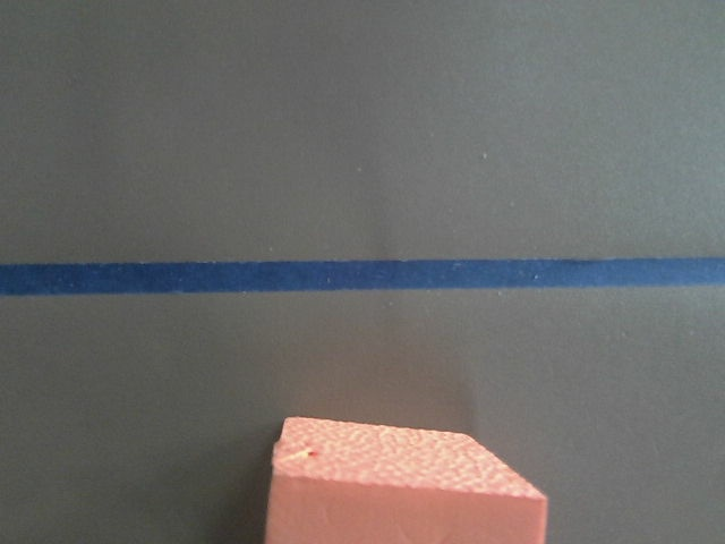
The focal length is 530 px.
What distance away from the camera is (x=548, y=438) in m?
0.175

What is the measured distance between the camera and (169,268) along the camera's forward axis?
0.166m

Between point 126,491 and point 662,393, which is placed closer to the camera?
point 126,491

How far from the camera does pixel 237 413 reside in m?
0.165

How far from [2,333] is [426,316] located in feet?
0.431

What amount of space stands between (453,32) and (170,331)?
137 mm

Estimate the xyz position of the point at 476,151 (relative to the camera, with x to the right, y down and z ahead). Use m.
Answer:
(0.039, -0.042, 0.179)

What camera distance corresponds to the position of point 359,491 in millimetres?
109

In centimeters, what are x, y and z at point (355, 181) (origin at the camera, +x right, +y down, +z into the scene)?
(-0.2, -3.1, 17.4)

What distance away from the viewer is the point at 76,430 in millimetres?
160

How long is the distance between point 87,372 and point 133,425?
0.021m

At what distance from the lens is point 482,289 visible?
0.177 metres

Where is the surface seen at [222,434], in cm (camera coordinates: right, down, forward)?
(-4.4, 5.0, 16.4)

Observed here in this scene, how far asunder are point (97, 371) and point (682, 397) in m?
0.193

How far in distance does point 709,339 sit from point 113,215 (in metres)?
0.205

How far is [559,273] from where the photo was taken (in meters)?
0.180

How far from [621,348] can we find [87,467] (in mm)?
176

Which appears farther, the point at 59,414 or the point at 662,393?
the point at 662,393

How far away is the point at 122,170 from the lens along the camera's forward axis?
166 mm

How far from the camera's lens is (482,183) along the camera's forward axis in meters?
0.179
